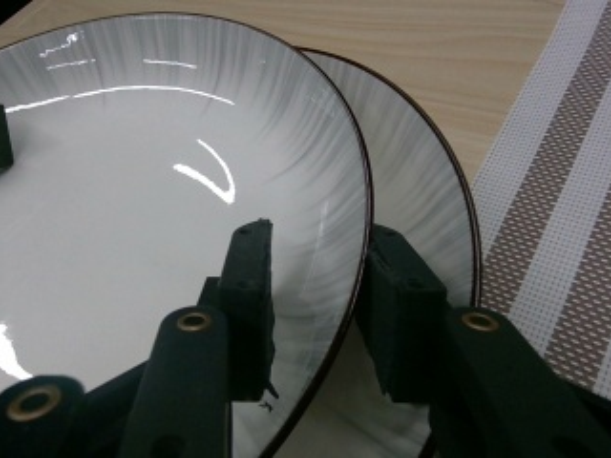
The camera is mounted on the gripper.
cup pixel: not visible
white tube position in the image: no white tube in this image
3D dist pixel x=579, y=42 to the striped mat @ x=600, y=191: 7.6 cm
